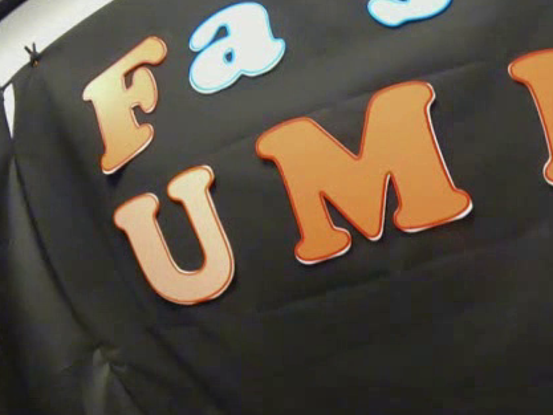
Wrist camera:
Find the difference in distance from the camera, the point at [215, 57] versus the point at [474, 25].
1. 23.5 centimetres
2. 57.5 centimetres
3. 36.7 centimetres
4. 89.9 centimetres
1
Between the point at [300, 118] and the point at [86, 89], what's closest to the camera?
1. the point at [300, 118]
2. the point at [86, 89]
1
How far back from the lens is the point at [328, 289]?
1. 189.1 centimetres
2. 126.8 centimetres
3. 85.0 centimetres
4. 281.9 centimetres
3
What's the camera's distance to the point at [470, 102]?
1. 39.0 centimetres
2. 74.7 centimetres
2
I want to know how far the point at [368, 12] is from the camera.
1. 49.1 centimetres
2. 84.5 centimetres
2
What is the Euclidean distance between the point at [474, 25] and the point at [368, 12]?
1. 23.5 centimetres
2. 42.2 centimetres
1
